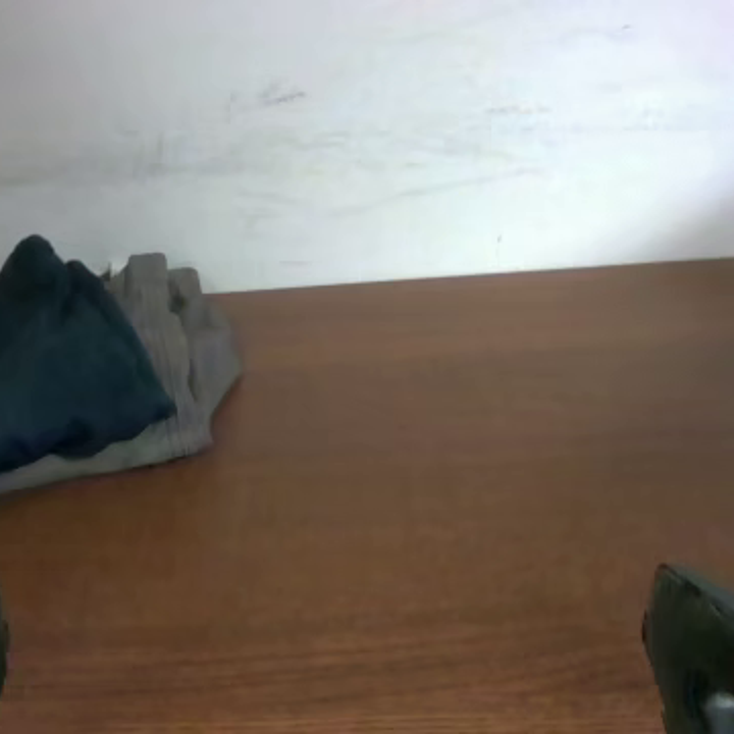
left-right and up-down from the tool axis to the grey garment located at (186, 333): left by 11.1 centimeters; down by 12.8 centimeters
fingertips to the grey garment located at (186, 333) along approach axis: 39.9 centimeters
